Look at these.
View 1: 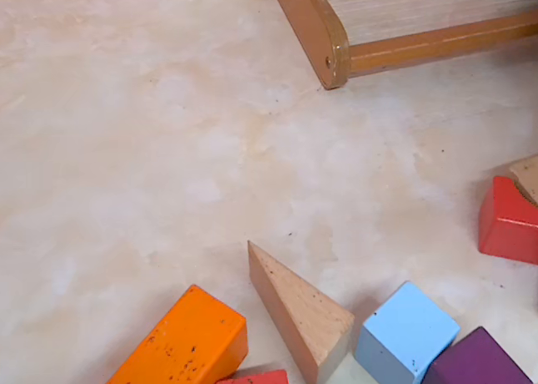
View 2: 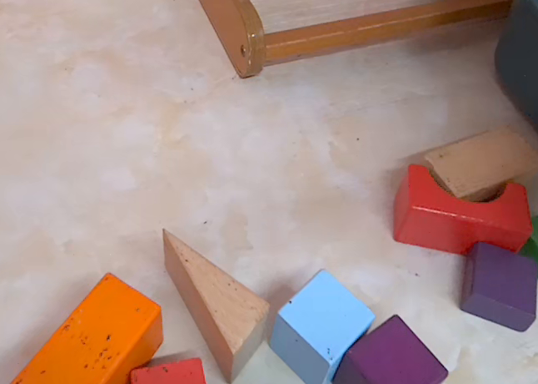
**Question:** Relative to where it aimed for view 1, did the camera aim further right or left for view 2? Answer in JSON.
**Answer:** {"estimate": "right"}

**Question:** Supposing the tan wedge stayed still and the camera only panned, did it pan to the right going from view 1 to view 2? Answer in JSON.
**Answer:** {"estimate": "yes"}

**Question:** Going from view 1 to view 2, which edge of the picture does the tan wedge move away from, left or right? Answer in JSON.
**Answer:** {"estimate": "right"}

